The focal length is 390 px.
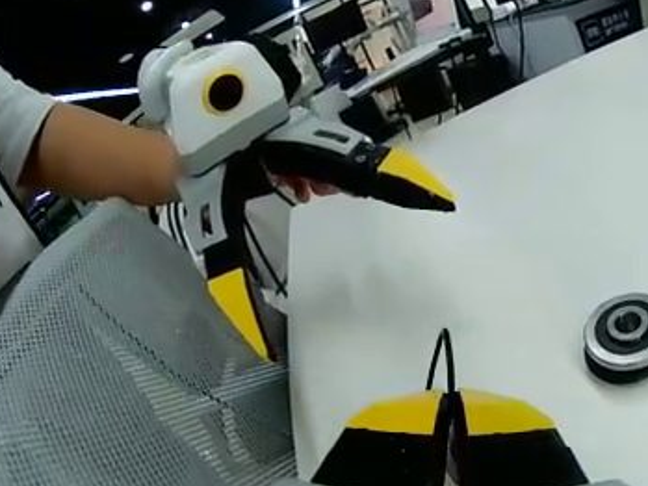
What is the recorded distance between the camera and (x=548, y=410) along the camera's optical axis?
0.468 feet

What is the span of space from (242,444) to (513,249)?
226mm

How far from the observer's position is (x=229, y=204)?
235 millimetres

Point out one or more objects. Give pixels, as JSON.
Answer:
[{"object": "thin black rubber ring", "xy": [439, 355]}]

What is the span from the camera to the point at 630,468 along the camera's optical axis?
0.097 meters

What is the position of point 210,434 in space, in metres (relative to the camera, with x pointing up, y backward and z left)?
(-0.118, -0.220, 0.078)

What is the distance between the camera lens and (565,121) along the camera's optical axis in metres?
0.365

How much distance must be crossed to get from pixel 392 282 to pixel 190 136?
183mm

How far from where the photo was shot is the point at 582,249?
0.674ft

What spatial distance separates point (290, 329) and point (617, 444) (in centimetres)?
26.1

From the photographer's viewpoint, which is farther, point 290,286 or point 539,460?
point 290,286

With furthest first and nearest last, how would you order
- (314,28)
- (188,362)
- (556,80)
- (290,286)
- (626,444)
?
(314,28) → (556,80) → (290,286) → (188,362) → (626,444)

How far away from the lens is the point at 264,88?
227 mm

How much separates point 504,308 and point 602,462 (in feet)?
0.378

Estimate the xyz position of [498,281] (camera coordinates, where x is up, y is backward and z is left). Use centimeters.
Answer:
(-2.6, -23.3, -11.0)

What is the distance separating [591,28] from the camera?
1.464 metres

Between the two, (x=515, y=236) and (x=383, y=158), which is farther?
(x=515, y=236)

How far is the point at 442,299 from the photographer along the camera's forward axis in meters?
0.252
